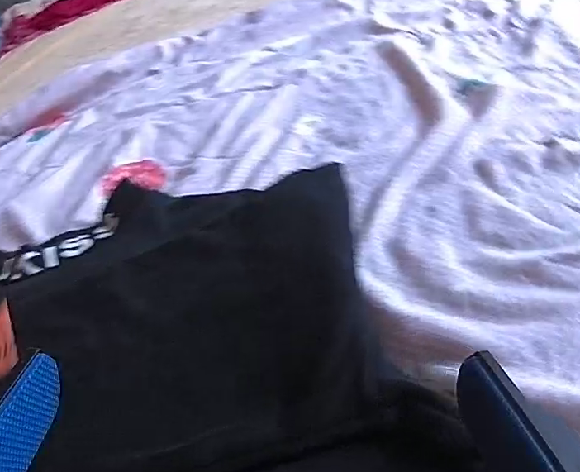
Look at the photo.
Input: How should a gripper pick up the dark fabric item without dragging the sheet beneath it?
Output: Pinch a raised fold or edge of the dark fabric gently and lift it straight up, without catching the sheet.
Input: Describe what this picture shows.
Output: A black piece of fabric with white lettering near one edge lies on a wrinkled, pale sheet with a few coloured patches, with blue and dark gripper tips at the bottom corners.
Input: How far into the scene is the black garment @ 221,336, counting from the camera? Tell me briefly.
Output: Looks like 227 mm.
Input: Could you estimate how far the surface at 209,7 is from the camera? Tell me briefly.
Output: 924 mm, roughly.
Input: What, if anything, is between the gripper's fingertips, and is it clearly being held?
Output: Black fabric lies between the widely spread fingertips, but it does not appear to be gripped.
